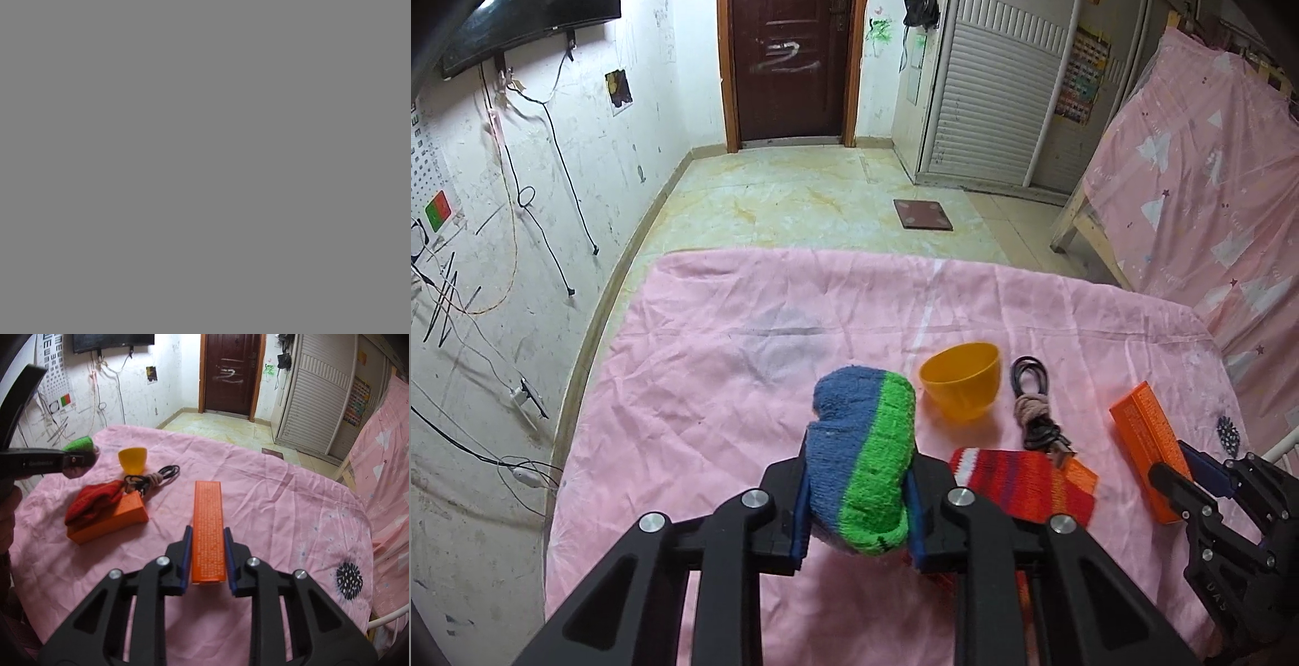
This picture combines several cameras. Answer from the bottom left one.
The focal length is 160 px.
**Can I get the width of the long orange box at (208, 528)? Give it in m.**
0.024 m

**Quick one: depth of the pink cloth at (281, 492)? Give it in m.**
0.181 m

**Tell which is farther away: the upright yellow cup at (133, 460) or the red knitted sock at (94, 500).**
The upright yellow cup

